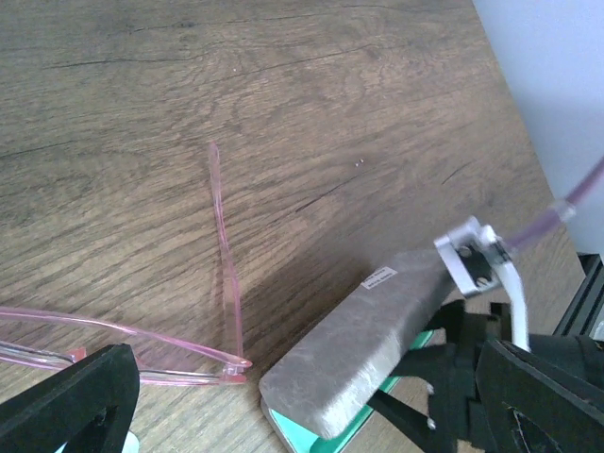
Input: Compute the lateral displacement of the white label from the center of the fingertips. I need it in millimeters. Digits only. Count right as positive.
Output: 58
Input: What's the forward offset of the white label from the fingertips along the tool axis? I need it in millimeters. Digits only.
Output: 170
